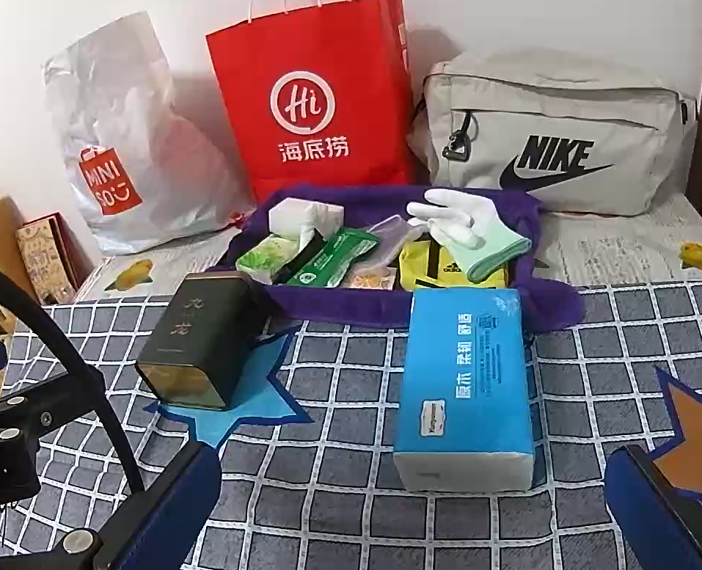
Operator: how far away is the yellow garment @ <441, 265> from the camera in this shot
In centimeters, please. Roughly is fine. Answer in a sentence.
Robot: From the viewpoint of this photo, the yellow garment @ <441, 265> is 45 centimeters away.
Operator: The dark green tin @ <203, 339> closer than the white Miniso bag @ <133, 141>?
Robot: Yes
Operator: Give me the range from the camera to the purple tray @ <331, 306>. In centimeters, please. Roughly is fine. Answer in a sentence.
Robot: From where the picture was taken, the purple tray @ <331, 306> is about 43 centimeters away.
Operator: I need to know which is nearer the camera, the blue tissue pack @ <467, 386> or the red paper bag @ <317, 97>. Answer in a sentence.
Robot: Weighing the blue tissue pack @ <467, 386> against the red paper bag @ <317, 97> for camera distance, the nearer is the blue tissue pack.
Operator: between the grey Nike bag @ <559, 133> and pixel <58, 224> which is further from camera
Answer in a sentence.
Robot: For the grey Nike bag @ <559, 133> versus pixel <58, 224>, the deeper object is pixel <58, 224>.
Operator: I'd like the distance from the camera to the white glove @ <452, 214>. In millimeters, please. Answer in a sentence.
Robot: From the lens, the white glove @ <452, 214> is about 496 millimeters away.
